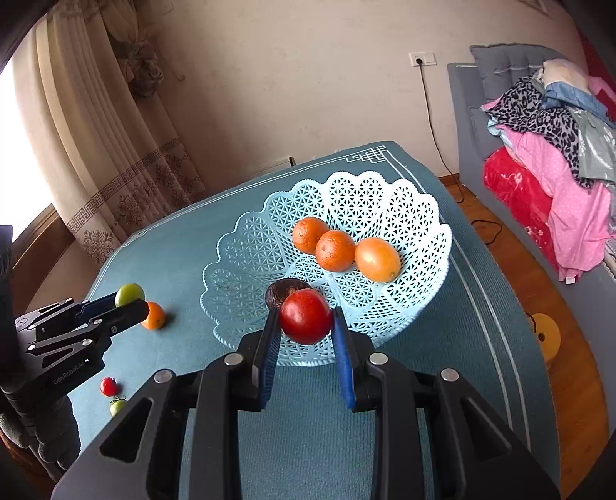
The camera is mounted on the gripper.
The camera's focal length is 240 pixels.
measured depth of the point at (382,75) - 101 cm.
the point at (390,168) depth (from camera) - 35 cm.
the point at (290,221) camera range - 28 cm.
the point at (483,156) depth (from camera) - 103 cm.
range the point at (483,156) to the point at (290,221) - 142 cm.
